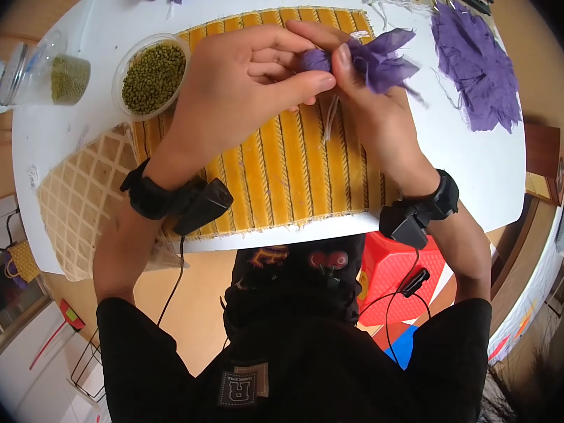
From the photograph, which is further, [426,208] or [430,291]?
[430,291]

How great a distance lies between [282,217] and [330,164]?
3.01 inches

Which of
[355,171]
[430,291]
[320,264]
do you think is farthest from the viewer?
[430,291]

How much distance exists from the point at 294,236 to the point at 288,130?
0.117m

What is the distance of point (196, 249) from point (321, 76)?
230 mm

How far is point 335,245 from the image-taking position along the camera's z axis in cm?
40.6

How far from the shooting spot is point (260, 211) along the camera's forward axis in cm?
23.2

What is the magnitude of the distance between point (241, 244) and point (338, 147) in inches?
6.01

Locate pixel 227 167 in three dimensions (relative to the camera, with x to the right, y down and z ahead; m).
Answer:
(-0.057, -0.047, 0.220)

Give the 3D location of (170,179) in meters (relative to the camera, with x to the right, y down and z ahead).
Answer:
(-0.080, -0.023, 0.138)

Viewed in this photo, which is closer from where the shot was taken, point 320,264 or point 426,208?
point 426,208

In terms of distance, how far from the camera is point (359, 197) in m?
0.229

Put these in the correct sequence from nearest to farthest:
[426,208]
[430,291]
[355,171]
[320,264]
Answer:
[426,208] < [355,171] < [320,264] < [430,291]

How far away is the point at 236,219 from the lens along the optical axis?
234mm

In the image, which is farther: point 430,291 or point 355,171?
point 430,291

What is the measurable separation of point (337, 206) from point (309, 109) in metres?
0.109

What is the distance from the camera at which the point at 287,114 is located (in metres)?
0.206

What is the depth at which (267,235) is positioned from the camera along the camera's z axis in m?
0.242

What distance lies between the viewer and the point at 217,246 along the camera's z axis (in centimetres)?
24.7

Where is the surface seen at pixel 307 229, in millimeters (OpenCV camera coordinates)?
(29, 20, 241)

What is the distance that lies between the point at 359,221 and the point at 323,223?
4.3 centimetres

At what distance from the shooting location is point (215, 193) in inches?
6.97

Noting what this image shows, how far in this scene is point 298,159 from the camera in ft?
0.719
